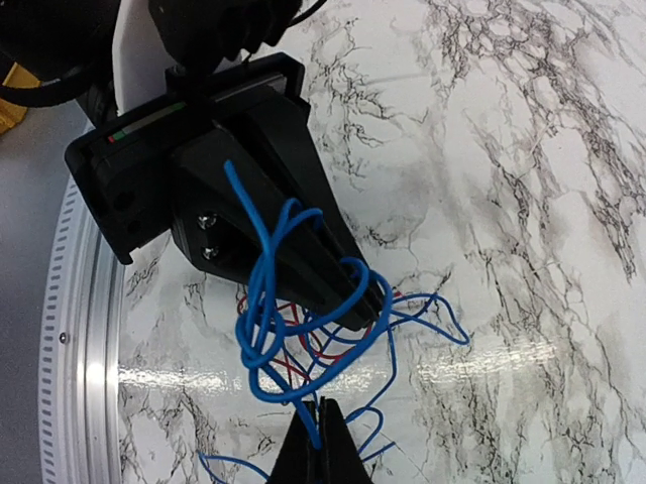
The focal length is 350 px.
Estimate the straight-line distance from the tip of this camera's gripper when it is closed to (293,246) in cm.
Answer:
5.1

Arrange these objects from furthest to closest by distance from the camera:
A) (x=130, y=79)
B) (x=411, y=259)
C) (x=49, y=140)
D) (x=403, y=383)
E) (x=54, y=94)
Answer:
(x=49, y=140), (x=411, y=259), (x=403, y=383), (x=54, y=94), (x=130, y=79)

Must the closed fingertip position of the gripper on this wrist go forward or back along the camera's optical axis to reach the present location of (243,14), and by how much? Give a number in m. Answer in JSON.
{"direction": "back", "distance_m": 0.021}

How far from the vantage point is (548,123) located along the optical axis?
22.0 cm

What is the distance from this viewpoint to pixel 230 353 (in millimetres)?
219

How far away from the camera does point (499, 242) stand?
20.1 centimetres

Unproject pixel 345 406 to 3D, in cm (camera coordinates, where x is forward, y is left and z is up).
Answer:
(19.0, -1.8, -9.9)

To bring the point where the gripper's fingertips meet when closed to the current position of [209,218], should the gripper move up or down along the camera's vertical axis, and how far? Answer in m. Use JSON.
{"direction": "up", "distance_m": 0.059}

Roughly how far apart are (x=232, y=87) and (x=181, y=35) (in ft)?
0.166

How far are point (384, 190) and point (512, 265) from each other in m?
0.099

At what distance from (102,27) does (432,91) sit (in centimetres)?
23.7

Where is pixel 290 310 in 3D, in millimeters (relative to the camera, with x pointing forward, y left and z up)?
(218, 16, -45)

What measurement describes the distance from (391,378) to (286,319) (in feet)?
0.246

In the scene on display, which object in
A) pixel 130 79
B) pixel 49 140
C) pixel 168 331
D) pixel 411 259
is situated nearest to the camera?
pixel 130 79

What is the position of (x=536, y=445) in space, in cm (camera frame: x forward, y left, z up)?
(15.2, -13.1, -12.1)

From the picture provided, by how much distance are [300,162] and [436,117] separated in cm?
18.0

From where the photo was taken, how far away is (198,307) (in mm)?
237

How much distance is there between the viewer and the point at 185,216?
11.2cm

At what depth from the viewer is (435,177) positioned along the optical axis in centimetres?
22.7

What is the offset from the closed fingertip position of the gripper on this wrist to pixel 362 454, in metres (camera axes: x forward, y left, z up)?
(0.084, -0.027, -0.074)

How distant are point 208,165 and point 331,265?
46mm

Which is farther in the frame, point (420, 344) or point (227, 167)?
point (420, 344)

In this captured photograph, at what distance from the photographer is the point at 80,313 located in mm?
267

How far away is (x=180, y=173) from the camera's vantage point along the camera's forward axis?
0.096 metres

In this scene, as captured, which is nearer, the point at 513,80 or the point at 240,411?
the point at 240,411

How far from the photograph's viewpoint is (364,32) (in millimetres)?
298

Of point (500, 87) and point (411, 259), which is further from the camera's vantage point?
point (500, 87)
